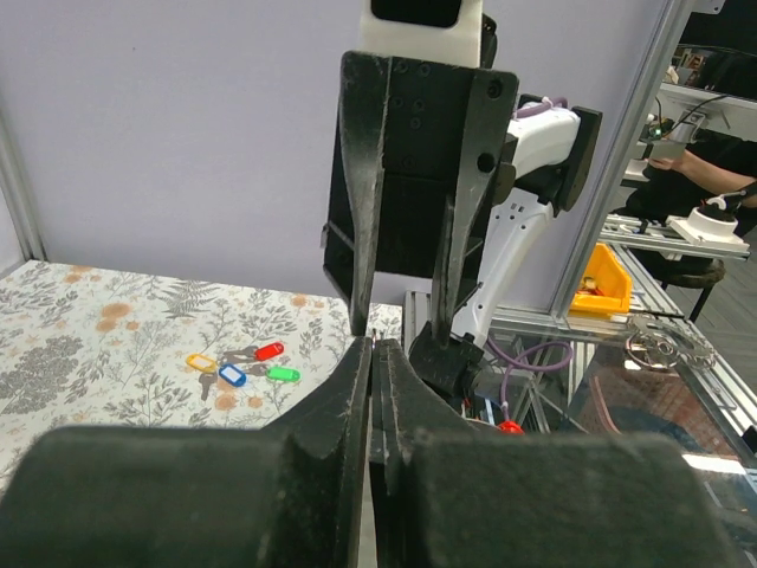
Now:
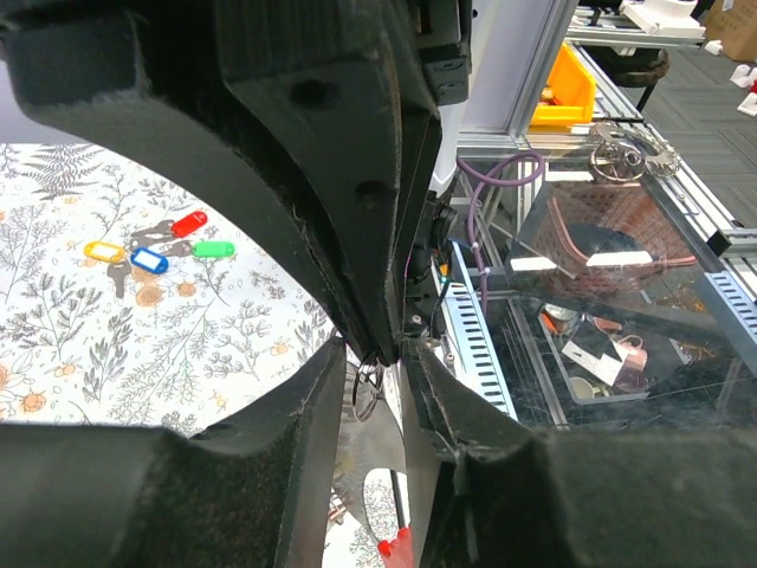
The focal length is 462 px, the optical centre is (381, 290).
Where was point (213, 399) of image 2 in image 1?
hidden
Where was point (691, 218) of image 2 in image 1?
[727, 411]
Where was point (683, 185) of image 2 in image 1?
[719, 379]
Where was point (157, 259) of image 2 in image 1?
[239, 375]
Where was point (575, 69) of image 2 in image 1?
[612, 265]
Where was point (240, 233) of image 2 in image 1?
[307, 365]
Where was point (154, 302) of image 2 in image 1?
[228, 408]
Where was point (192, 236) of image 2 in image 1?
[269, 361]
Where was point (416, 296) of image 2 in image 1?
hidden
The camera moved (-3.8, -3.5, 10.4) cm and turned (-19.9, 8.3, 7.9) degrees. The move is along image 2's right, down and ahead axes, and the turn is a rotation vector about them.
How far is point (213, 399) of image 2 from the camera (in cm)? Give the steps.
Same point in image 1: hidden, so can't triangulate
Depth ≈ 43.6 cm
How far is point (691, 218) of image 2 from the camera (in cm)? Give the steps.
Same point in image 1: (727, 411)
Lens distortion: small
Without the rotation = (727, 411) rotated by (19.9, -8.3, -7.9) degrees = (630, 205)
Disparity in x = 630 - 691 = -61 px
Pixels from centre = 630 - 381 = 249 px
Depth = (focal length · move right - pixels from centre · move ahead) / disparity = (462 · (-3.8) - 249 · 10.4) / (-61) = (-1755.6 - 2589.6) / (-61) = -4345.2 / (-61) = 71.2 cm
